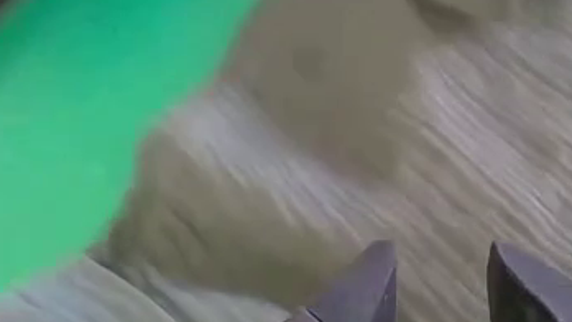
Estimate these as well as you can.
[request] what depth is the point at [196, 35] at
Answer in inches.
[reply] 9.8
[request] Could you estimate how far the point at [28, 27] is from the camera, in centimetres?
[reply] 26.0
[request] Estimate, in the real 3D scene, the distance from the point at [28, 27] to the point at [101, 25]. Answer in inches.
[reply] 1.3
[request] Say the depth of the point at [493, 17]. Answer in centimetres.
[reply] 22.9
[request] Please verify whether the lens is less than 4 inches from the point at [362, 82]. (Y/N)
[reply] N
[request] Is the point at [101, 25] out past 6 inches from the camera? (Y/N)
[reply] Y
